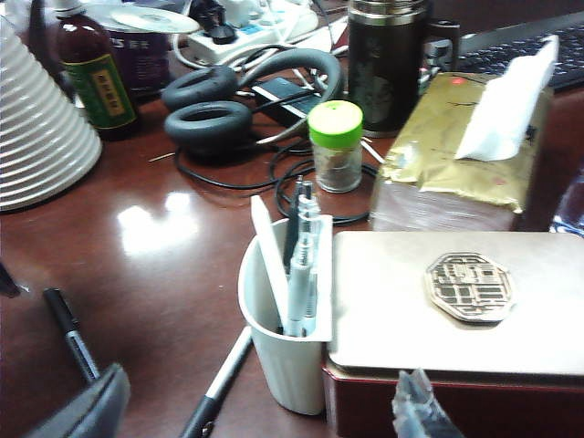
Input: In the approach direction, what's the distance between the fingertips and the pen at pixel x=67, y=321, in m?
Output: 0.190
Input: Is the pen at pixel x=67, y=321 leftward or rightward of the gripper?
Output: left
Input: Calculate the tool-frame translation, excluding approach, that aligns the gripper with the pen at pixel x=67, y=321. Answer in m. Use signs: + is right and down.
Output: -0.175, 0.129
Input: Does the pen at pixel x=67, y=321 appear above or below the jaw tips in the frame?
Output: above
